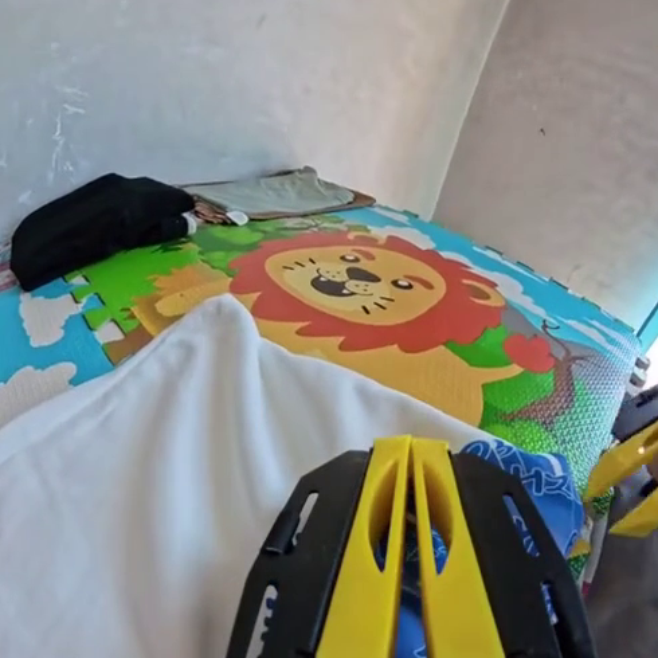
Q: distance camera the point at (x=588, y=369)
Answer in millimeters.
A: 521
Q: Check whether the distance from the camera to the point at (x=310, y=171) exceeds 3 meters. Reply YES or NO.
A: NO
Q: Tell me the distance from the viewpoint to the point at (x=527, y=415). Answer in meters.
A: 0.401
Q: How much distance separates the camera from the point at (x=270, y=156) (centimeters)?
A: 131.2
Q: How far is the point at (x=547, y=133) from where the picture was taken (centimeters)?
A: 164.0
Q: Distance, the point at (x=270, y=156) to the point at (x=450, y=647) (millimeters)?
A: 1447
